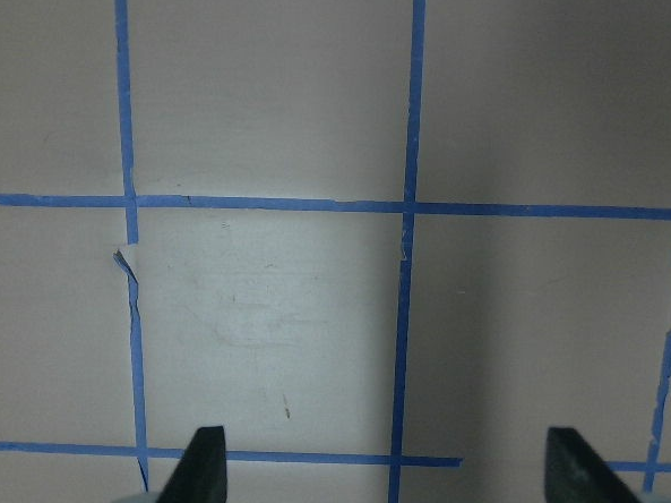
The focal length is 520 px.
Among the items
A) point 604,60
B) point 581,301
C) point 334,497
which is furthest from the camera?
point 334,497

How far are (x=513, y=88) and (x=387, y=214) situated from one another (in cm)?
14.5

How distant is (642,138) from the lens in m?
0.431

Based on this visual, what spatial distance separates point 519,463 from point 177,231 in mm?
380

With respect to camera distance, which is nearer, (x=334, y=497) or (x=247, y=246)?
(x=247, y=246)

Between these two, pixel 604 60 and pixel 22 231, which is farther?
pixel 22 231

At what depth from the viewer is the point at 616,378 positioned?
472 millimetres

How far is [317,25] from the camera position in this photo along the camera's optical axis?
0.420 meters

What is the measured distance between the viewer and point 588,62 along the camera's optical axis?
42.0 cm

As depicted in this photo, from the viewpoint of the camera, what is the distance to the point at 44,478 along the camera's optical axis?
0.506m

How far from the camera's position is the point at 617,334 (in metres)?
0.464

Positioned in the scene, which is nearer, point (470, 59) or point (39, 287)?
point (470, 59)

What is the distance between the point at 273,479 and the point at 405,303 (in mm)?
213

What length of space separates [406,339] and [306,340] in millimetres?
90

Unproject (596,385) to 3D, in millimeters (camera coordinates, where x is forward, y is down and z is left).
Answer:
(474, 122, -238)

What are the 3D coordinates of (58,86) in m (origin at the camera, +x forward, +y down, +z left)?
(0.435, -0.136, 0.230)

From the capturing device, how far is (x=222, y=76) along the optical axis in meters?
0.430

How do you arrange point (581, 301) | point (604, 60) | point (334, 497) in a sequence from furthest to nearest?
1. point (334, 497)
2. point (581, 301)
3. point (604, 60)

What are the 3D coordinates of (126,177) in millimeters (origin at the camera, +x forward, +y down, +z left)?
(448, -63, 178)

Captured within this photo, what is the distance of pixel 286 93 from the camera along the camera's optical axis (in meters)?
0.431

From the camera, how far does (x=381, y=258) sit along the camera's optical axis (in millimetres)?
456

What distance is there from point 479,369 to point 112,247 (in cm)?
34.4

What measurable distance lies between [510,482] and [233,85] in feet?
1.438
